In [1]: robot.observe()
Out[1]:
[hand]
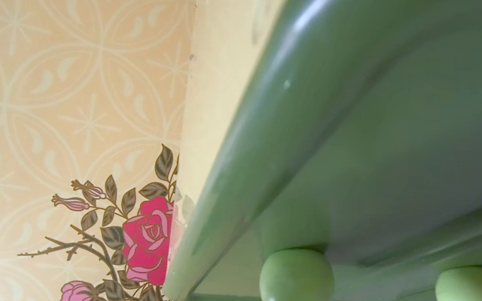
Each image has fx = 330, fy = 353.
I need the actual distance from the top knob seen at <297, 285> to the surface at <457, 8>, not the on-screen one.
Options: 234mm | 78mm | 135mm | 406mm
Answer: 78mm
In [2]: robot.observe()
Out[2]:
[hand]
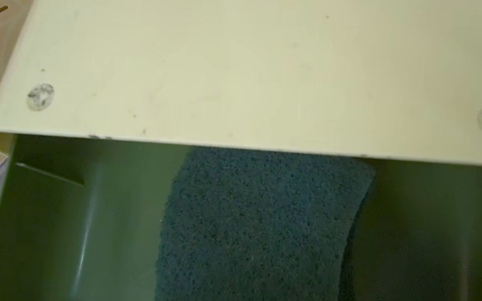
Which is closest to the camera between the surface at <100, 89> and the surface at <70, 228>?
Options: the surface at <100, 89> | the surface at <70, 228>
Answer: the surface at <100, 89>
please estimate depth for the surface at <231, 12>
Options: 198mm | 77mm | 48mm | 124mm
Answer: 124mm
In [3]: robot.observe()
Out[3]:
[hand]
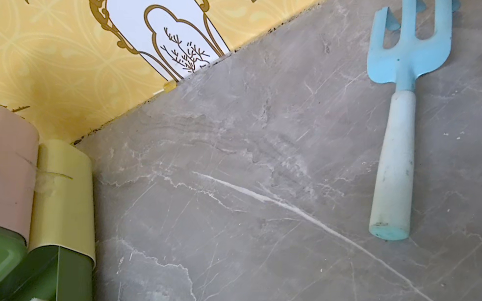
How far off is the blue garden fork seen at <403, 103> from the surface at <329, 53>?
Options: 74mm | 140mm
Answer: 140mm
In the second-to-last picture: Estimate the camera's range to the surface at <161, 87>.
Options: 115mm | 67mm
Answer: 115mm
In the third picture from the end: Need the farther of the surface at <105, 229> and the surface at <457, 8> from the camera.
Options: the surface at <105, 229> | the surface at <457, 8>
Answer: the surface at <105, 229>
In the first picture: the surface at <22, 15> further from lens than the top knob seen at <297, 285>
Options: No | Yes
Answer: Yes
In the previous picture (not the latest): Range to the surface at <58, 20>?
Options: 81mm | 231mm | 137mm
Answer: 137mm
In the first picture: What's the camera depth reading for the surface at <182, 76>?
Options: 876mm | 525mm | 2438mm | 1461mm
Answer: 525mm
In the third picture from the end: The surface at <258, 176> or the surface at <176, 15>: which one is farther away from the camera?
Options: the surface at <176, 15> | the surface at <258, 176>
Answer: the surface at <176, 15>
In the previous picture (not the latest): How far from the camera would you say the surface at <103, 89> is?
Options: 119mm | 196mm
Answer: 119mm
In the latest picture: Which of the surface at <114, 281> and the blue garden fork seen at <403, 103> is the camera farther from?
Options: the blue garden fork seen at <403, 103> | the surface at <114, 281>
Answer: the surface at <114, 281>
